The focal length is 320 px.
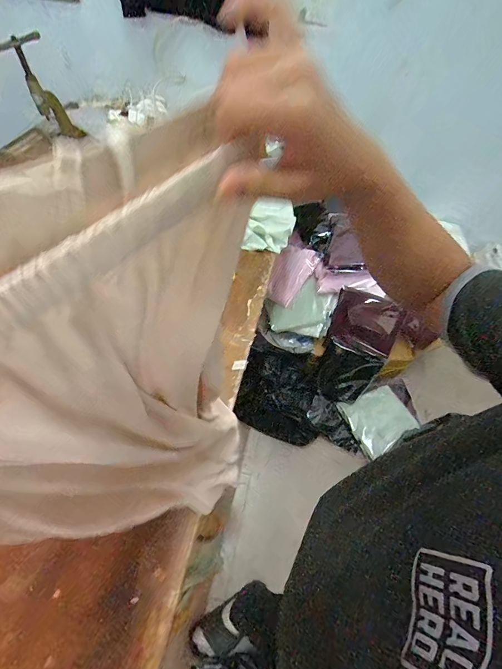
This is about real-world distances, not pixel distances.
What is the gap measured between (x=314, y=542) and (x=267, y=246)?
80.5 centimetres

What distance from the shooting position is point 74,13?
127.6cm

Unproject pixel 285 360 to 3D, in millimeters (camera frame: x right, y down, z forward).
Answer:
(160, 119, 1478)

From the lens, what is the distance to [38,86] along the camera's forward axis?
1124 millimetres

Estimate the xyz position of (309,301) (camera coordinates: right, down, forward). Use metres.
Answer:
(0.246, -0.136, 1.347)

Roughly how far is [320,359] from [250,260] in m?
0.63

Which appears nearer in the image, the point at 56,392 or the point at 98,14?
the point at 56,392

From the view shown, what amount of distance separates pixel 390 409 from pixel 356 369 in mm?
224

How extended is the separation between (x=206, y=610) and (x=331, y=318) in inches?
43.39

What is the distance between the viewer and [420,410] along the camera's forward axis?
1.49 metres

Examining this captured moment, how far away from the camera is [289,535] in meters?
1.32

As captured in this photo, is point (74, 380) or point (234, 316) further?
point (234, 316)

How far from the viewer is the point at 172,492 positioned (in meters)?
0.53

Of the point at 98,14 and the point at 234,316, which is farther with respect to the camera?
the point at 98,14

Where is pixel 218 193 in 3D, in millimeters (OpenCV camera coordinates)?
(-20, -88, 202)

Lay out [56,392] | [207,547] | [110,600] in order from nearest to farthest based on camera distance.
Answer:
[56,392]
[110,600]
[207,547]

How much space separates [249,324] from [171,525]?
1.574ft

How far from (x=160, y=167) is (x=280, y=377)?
1316 millimetres

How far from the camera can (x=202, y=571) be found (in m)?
0.97

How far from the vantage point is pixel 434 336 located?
4.079 feet

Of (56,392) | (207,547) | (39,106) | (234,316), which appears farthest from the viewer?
(39,106)

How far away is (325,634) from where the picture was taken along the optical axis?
0.37 metres

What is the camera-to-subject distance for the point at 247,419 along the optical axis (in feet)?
4.64
